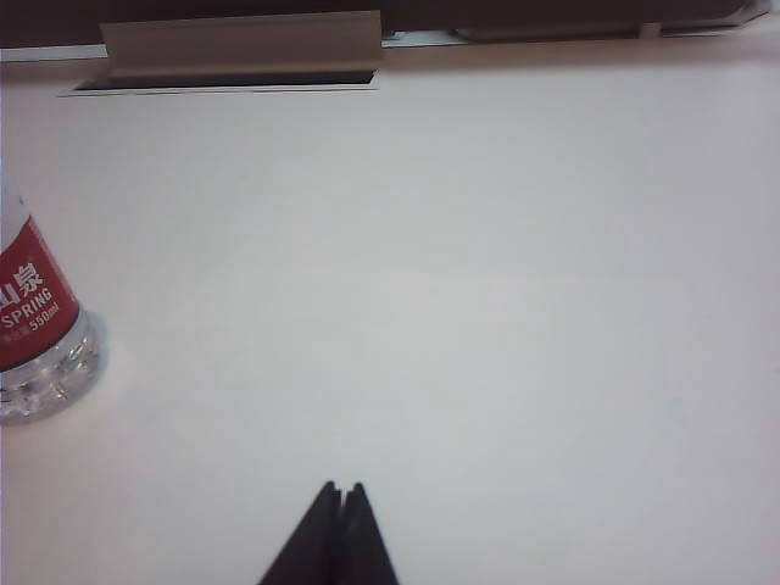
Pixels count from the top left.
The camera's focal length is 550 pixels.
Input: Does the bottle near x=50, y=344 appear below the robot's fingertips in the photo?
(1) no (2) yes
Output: (1)
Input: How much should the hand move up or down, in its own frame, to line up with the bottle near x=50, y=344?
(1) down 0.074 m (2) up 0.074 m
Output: (1)
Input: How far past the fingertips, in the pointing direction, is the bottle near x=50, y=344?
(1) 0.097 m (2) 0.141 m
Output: (2)
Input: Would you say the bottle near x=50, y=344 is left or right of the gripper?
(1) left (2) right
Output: (1)
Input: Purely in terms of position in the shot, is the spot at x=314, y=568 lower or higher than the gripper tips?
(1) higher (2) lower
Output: (2)
